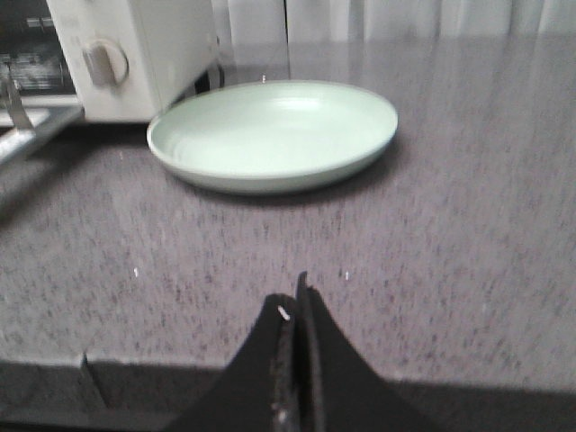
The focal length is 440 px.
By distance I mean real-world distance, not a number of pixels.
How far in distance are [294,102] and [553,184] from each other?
232 millimetres

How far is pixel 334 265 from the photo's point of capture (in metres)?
0.241

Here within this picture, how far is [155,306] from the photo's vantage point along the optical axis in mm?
223

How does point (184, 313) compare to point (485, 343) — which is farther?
point (184, 313)

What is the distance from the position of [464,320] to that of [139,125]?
324 mm

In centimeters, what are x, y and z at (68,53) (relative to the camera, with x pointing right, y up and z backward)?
(-16.9, 11.9, -34.9)

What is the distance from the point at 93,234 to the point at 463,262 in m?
0.220

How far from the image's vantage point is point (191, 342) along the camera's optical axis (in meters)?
0.201

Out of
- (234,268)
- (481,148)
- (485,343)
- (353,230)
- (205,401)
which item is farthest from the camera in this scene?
(481,148)

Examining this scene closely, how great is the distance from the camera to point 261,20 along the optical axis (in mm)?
700

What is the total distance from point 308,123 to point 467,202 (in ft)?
0.555

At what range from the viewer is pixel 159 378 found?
19.7 cm

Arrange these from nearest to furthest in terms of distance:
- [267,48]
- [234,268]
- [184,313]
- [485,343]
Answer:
[485,343], [184,313], [234,268], [267,48]

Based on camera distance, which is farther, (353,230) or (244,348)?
(353,230)

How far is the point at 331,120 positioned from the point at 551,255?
0.218 meters

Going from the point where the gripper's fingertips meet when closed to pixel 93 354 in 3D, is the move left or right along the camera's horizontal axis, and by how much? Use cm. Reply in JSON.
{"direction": "left", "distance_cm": 8.9}

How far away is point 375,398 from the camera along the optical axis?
0.068 m

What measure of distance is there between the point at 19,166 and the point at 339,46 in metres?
0.478

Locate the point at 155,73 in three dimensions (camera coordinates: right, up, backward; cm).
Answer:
(-10.5, 10.7, -36.1)

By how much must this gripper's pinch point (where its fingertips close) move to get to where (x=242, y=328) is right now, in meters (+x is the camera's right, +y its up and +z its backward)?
(-0.023, -0.025, -0.090)

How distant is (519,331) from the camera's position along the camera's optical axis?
19.6 cm

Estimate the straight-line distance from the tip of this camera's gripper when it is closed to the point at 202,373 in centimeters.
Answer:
9.4

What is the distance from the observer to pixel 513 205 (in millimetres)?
278

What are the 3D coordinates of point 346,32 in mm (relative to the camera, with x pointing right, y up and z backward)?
(95, 268, -693)

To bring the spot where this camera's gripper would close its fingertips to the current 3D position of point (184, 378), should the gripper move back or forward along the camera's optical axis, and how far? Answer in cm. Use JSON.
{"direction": "forward", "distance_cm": 7.8}

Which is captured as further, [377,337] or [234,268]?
[234,268]

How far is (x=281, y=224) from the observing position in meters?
0.277
